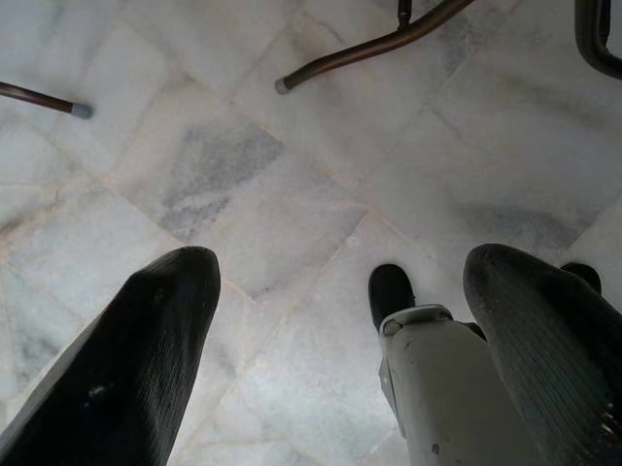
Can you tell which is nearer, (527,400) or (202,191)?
(527,400)

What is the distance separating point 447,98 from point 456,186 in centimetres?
14.9

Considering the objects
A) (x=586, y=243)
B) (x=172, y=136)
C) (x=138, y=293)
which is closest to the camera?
(x=138, y=293)

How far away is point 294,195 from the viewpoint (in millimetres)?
679

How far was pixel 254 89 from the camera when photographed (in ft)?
2.278

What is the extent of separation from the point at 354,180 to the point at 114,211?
1.446ft

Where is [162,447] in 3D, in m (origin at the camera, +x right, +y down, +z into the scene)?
(-0.028, 0.039, 0.072)

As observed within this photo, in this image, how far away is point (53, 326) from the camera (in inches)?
28.74

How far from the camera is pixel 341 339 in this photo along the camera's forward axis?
66.0 cm

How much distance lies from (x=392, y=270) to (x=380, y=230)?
0.225ft

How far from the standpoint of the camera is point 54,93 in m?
0.748

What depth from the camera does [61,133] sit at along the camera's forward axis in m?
0.742

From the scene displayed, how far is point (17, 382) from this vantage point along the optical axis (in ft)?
2.411

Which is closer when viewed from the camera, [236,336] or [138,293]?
[138,293]

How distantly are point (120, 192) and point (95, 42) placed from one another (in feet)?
0.970

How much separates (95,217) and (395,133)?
56.1 centimetres

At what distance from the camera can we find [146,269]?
0.078 m

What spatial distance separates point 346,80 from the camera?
0.674m

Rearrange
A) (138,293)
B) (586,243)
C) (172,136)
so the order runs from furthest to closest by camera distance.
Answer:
(172,136)
(586,243)
(138,293)

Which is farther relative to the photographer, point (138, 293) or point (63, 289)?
point (63, 289)

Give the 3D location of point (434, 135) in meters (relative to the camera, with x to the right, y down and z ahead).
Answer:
(0.200, -0.163, 0.656)

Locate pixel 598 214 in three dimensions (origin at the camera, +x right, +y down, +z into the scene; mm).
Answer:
(451, -31, 624)

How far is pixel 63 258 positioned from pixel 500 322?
2.697ft
